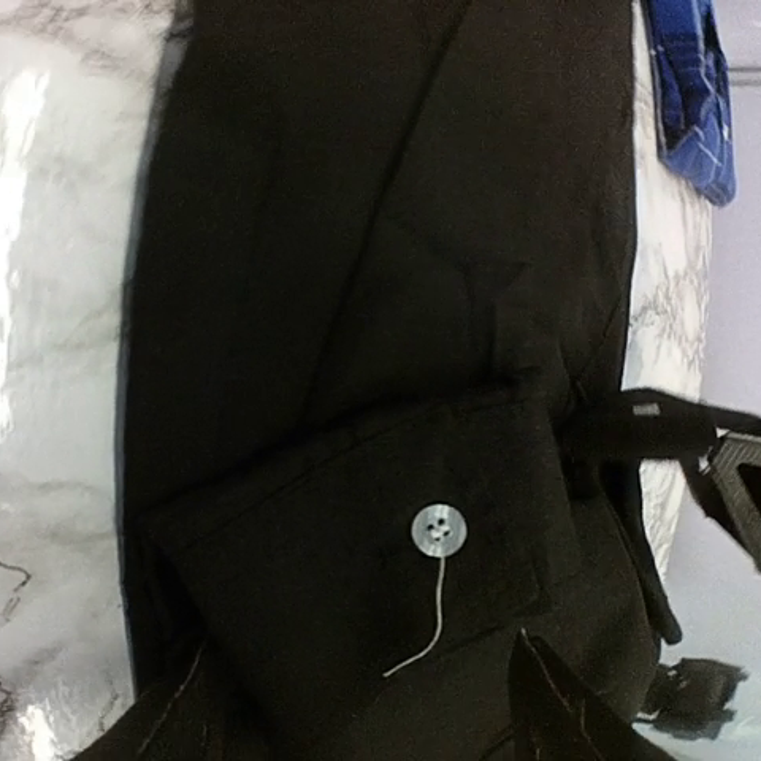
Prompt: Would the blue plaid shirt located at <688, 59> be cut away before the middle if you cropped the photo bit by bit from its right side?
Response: yes

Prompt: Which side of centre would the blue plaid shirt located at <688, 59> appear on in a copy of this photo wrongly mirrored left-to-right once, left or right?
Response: left

